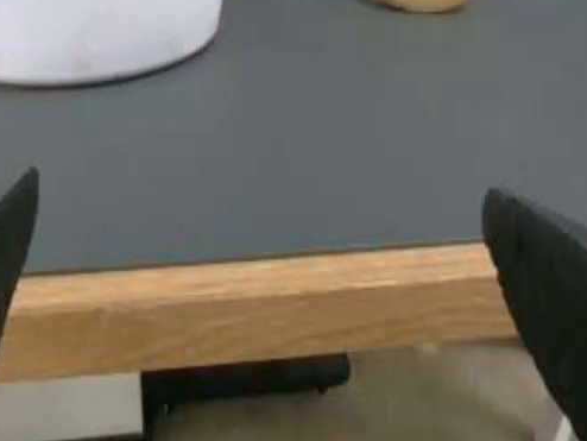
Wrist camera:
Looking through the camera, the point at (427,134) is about 30.8 cm away.
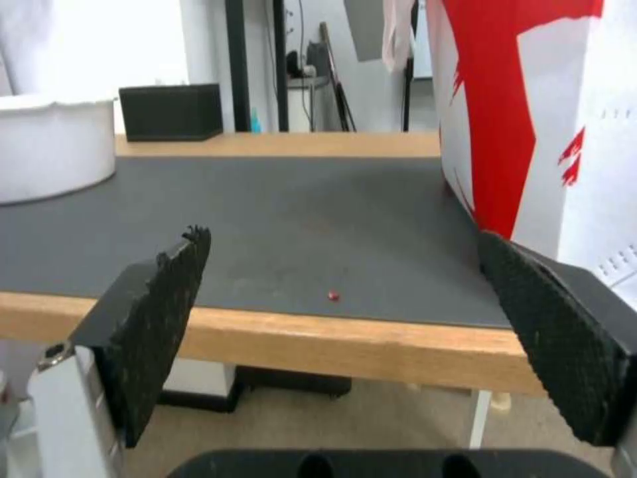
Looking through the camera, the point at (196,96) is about 74.1 cm away.
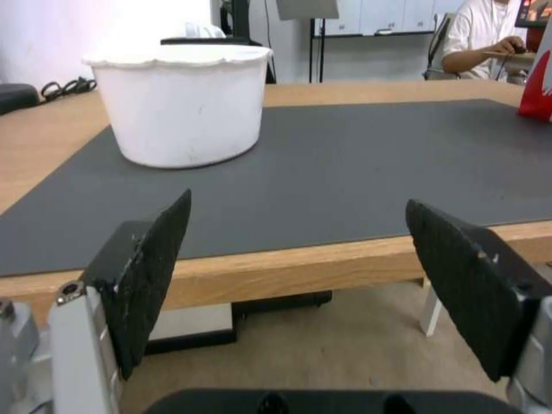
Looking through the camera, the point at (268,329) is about 118.5 cm away.
